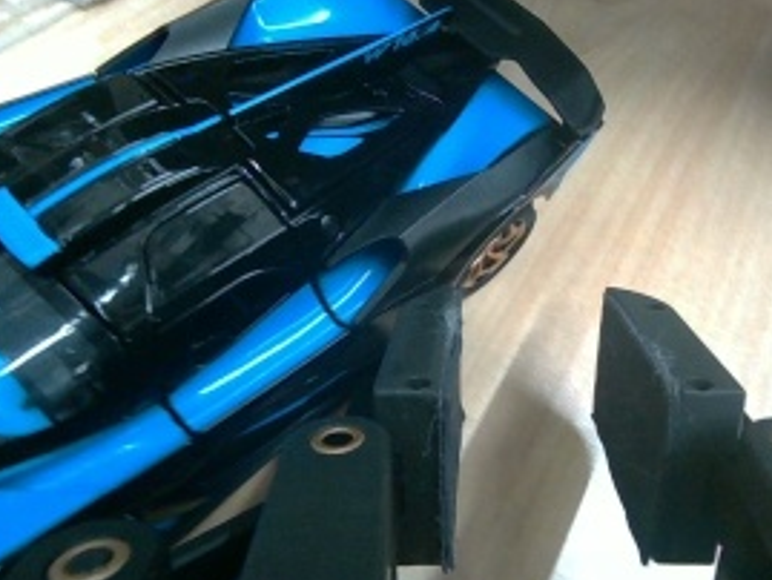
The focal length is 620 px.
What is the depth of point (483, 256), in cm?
9.5
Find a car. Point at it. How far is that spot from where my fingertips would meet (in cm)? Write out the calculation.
Where the fingertips would meet: pixel (530, 357), depth ≈ 11.2 cm
Car: pixel (153, 239), depth ≈ 6.9 cm
Ahead = object depth - fingertip depth = 6.9 - 11.2 = -4.3 cm
Right of the fingertips ≈ -4.6 cm
Down from the fingertips ≈ -1.6 cm
Straight-line distance = √(ahead² + right² + down²) = √((-4.3)² + (-4.6)² + (-1.6)²) = 6.5 cm
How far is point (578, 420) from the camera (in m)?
0.117
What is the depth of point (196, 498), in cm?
7.2
